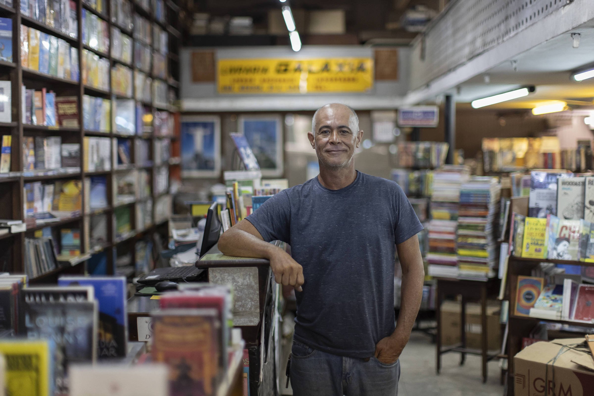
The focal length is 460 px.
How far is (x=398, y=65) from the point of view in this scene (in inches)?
305

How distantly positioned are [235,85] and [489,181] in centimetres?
501

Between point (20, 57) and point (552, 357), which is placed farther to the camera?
point (20, 57)

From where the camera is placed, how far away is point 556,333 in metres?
3.02

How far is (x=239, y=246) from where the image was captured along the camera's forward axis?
1856mm

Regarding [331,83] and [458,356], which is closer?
[458,356]

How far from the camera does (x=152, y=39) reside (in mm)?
6301

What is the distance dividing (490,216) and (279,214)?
249cm

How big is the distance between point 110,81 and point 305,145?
3672 mm

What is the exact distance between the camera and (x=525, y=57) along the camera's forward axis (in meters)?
3.80

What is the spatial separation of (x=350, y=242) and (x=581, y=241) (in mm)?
1827

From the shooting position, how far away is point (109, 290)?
123 cm

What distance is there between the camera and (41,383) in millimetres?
1021

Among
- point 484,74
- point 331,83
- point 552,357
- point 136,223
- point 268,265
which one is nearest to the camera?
point 268,265

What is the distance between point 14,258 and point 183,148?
15.4ft

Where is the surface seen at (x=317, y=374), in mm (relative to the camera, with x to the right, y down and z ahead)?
(81, 694, 1825)

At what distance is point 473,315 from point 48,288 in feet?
13.4

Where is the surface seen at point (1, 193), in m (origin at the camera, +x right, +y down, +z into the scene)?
(-2.11, -0.03, 3.31)

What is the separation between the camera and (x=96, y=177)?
15.9 feet

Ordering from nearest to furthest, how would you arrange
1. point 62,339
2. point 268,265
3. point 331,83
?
point 62,339
point 268,265
point 331,83

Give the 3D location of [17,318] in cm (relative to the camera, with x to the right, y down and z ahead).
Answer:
(-83, 36, 138)

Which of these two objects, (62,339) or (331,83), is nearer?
(62,339)

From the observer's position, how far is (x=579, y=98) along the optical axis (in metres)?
6.55
